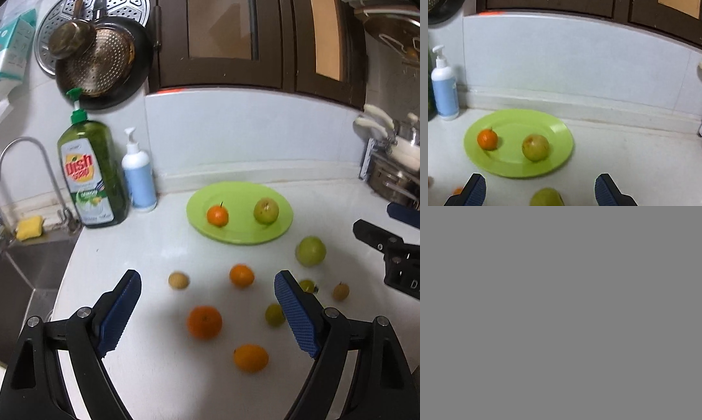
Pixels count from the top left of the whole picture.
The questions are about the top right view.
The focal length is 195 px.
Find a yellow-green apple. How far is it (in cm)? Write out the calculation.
Pixel: (535, 147)
Opposite edges: (521, 148), (550, 148)
Size in the image = 550 - 521 = 29 px
Actual size ≈ 5.1 cm
Distance = focal length · actual size / size in the image = 195 · 5.1 / 29 = 34.3 cm
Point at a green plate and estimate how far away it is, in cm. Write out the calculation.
Pixel: (563, 133)
Opposite edges: (463, 143), (574, 143)
Size in the image = 574 - 463 = 111 px
Actual size ≈ 21.8 cm
Distance = focal length · actual size / size in the image = 195 · 21.8 / 111 = 38.3 cm
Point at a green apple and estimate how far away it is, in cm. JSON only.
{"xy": [547, 204], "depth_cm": 23.1}
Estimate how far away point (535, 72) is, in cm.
46.2
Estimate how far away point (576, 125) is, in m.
0.48
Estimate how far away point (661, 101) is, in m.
0.46
